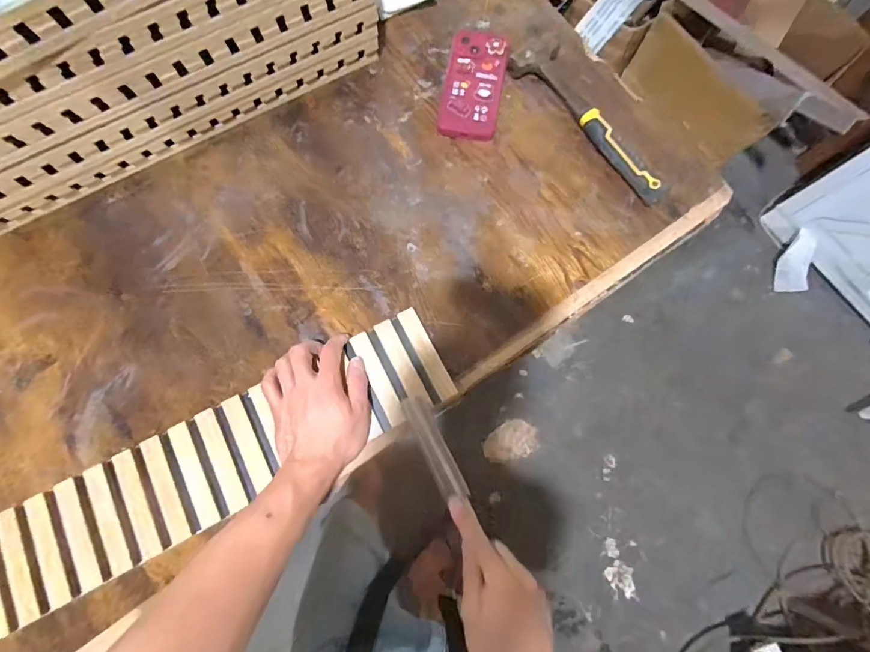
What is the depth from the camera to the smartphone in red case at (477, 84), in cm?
56.2
